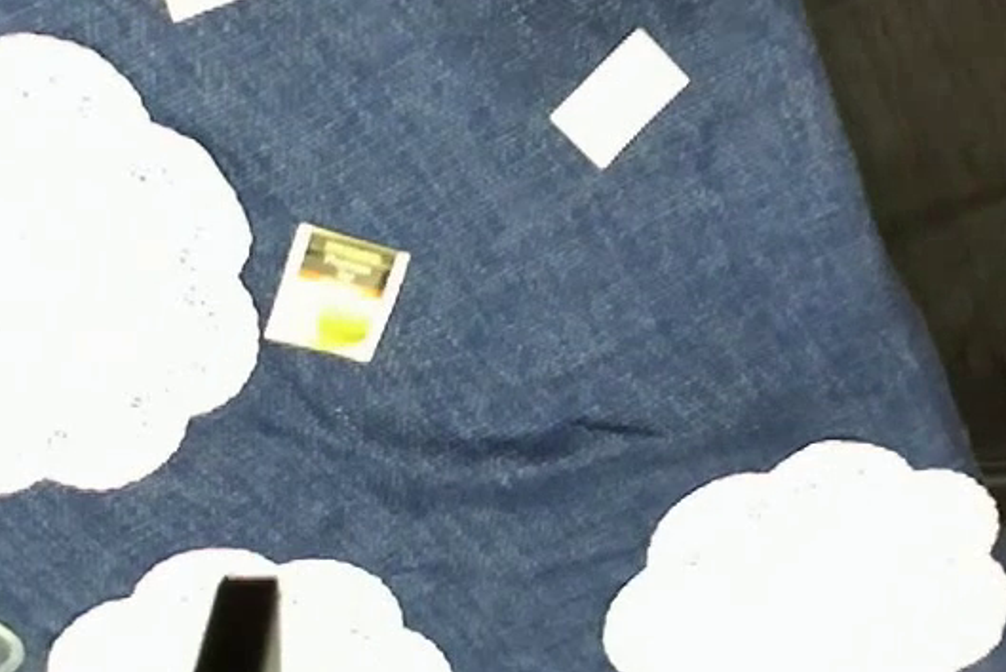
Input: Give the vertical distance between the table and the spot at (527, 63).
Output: Its height is 0.0 cm.
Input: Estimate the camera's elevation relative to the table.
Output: It's 65.2 cm up.
